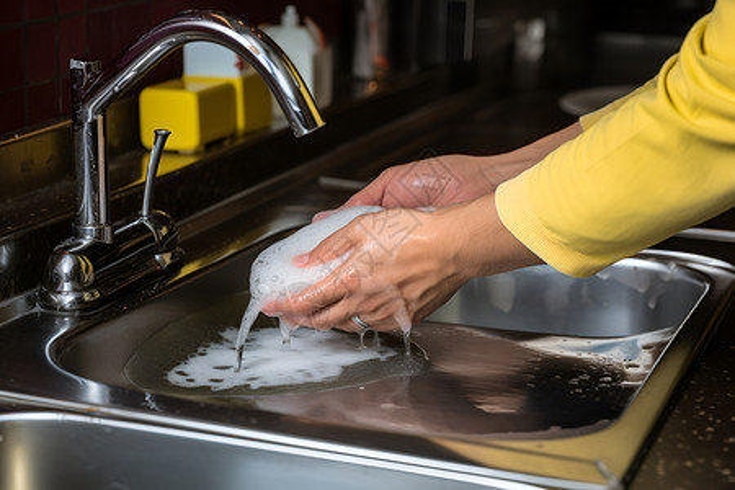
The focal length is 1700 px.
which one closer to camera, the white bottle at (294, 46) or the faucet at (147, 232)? the faucet
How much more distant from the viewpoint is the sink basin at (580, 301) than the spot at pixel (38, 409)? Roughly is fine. 0.4 metres
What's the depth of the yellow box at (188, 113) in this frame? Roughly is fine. 1.7 metres
